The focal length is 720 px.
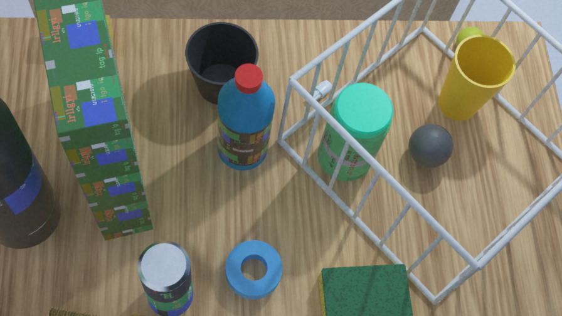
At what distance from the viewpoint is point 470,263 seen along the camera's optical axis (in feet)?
2.391

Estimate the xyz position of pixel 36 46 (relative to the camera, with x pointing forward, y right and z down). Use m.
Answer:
(0.970, -0.329, -0.149)

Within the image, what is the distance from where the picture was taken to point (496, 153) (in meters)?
0.964

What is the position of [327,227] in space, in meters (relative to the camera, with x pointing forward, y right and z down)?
(0.901, 0.058, 0.087)

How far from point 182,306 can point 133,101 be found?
0.290 metres

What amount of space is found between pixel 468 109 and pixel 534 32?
205 millimetres

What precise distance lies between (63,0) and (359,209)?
416 mm

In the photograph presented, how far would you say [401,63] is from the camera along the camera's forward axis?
3.310 feet

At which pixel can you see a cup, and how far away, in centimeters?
(218,56), 96.6 centimeters

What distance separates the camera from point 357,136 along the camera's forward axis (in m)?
0.813

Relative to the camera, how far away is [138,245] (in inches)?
34.30

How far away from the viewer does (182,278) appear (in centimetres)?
72.5

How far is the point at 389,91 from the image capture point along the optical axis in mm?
989

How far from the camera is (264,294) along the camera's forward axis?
84.4 centimetres

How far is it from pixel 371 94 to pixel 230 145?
177mm

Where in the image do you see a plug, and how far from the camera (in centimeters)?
[322, 89], 96.4 centimeters

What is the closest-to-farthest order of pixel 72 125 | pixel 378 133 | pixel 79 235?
pixel 72 125
pixel 378 133
pixel 79 235

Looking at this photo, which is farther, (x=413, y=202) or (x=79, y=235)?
(x=79, y=235)

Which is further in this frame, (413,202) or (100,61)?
(413,202)
